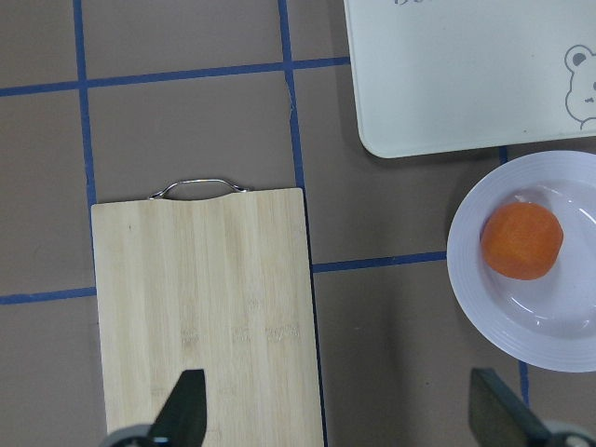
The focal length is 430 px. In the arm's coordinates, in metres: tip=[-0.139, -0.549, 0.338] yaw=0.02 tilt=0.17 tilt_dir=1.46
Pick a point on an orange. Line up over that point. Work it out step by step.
Orange: at (522, 235)
Spot straight below the gripper: (307, 292)
Offset right in the image ≈ 0.229 m
Offset up in the image ≈ 0.060 m
Image right, in the arm's axes = (cos(yaw), sin(yaw)) = (cos(0.02), sin(0.02)) = (1.000, 0.020)
Image up, in the arm's axes = (-sin(yaw), cos(yaw)) = (-0.020, 1.000)
Move = offset right × image right + offset up × image up = 0.229 × (1.000, 0.020) + 0.060 × (-0.020, 1.000) = (0.228, 0.065) m
Target = tip + move = (-0.139, -0.549) + (0.228, 0.065) = (0.089, -0.484) m
Length of the move = √(0.228² + 0.065²) = 0.237 m
Lined up before the move (within 0.02 m)? 0.237 ≥ 0.02, so no
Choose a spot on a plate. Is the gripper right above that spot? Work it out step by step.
Plate: at (541, 320)
Spot straight below the gripper: (307, 292)
Offset right in the image ≈ 0.274 m
Offset up in the image ≈ -0.038 m
Image right, in the arm's axes = (cos(yaw), sin(yaw)) = (cos(0.02), sin(0.02)) = (1.000, 0.020)
Image up, in the arm's axes = (-sin(yaw), cos(yaw)) = (-0.020, 1.000)
Move = offset right × image right + offset up × image up = 0.274 × (1.000, 0.020) + (-0.038) × (-0.020, 1.000) = (0.275, -0.033) m
Target = tip + move = (-0.139, -0.549) + (0.275, -0.033) = (0.136, -0.582) m
Length of the move = √(0.275² + (-0.033)²) = 0.277 m
Lined up (within 0.02 m)? 0.277 ≥ 0.02, so no
